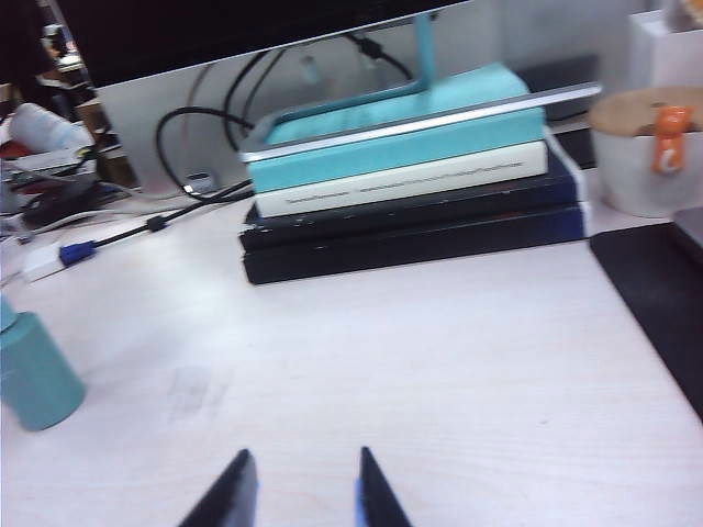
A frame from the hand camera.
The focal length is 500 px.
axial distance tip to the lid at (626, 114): 34.0 centimetres
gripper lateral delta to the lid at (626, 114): 21.3 centimetres to the right
